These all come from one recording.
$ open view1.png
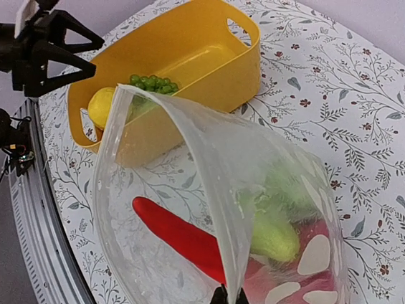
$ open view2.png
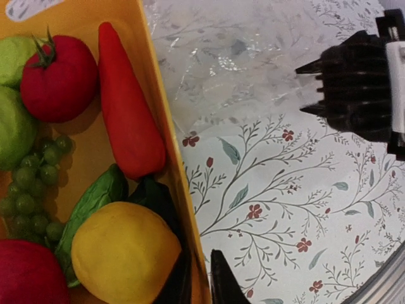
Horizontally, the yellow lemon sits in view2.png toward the left.
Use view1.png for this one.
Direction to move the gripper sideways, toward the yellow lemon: left.
